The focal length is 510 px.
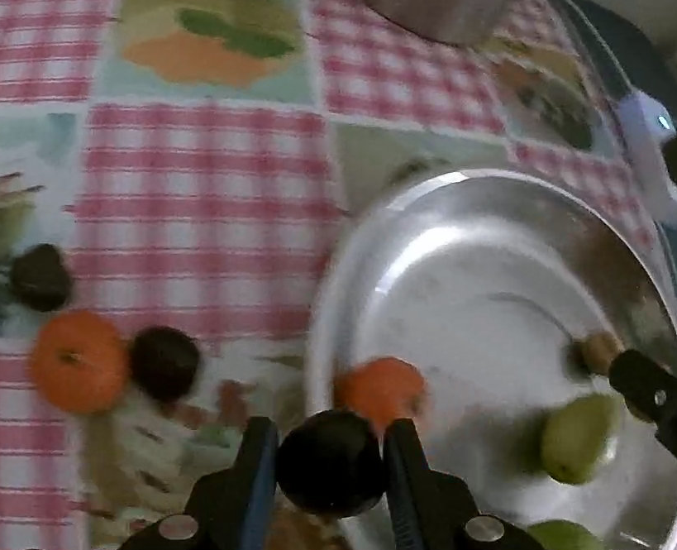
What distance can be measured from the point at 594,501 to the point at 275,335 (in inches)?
7.33

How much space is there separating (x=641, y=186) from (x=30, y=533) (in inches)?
17.08

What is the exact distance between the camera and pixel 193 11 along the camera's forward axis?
26.1 centimetres

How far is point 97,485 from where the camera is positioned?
0.527 ft

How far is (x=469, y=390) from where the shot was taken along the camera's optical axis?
8.90 inches

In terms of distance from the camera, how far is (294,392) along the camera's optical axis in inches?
7.87

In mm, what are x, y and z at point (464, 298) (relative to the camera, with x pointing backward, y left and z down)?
(-244, -62, 12)

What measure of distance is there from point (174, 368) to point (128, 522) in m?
0.062

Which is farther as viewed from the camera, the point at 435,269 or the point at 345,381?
the point at 435,269

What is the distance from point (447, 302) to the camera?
239mm

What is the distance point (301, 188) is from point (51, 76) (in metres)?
0.144

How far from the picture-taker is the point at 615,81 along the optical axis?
0.399 metres

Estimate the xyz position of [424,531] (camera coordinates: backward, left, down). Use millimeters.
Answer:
(-76, -15, 42)

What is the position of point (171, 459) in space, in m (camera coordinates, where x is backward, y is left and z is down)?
(-0.174, 0.062, 0.069)

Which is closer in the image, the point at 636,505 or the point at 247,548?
the point at 247,548

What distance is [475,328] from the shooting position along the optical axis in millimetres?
240

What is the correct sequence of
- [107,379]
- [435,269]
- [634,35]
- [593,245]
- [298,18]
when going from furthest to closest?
1. [634,35]
2. [298,18]
3. [593,245]
4. [435,269]
5. [107,379]

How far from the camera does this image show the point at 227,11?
26.9 centimetres

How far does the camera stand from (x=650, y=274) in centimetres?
25.7

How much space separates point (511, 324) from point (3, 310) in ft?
0.772

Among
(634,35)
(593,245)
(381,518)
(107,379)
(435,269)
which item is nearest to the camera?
(107,379)

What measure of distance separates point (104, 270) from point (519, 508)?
0.214m

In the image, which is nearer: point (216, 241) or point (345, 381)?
point (345, 381)
